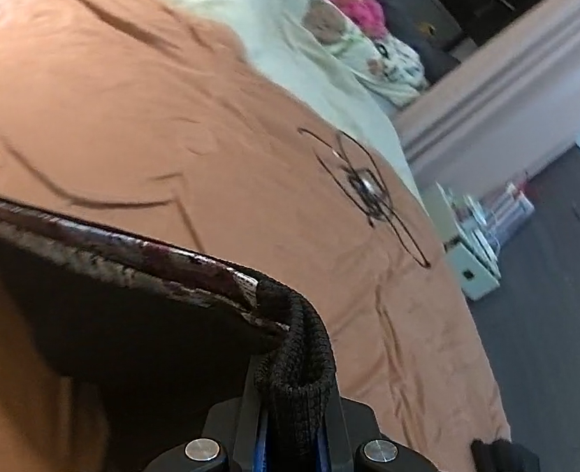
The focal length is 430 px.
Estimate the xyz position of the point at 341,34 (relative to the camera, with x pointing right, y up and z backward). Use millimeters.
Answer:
(196, 766, -1516)

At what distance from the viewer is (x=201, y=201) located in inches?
20.11

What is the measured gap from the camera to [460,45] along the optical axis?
7.511 ft

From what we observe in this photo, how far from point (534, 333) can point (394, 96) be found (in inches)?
44.48

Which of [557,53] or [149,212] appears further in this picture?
[557,53]

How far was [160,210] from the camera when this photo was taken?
0.455 meters

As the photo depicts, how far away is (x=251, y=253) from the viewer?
20.63 inches

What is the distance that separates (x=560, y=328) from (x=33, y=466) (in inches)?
69.76

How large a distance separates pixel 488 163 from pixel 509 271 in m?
0.494

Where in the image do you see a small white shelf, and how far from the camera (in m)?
(475, 252), 1.664 m

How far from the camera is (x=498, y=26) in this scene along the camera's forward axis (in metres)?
1.944

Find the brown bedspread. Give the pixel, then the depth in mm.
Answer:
(3, 63), 389 mm

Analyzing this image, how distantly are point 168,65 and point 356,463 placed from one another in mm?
669

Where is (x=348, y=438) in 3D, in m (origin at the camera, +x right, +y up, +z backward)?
(0.012, -0.042, -0.082)

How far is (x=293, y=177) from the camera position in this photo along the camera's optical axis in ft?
2.305

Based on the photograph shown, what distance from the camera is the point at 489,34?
2043mm

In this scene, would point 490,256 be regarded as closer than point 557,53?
No

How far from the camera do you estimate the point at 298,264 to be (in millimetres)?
581

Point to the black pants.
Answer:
(115, 308)

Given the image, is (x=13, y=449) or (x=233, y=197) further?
(x=233, y=197)
